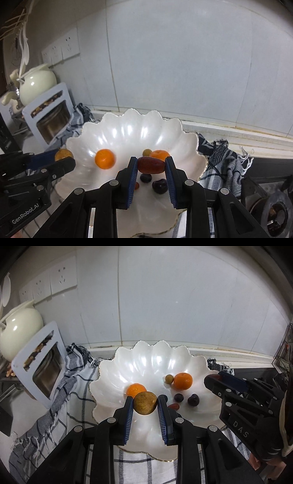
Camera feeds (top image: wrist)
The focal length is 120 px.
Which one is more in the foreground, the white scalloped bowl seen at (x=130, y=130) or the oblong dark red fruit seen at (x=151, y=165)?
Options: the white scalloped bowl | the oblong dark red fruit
the oblong dark red fruit
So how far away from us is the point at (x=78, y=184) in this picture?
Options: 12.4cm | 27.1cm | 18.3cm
18.3cm
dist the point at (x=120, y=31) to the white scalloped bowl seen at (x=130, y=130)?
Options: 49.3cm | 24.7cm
24.7cm
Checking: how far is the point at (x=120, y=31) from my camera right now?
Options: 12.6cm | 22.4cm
22.4cm
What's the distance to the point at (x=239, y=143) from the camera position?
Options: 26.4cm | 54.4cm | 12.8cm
26.4cm
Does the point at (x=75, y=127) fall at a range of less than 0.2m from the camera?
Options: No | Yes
No
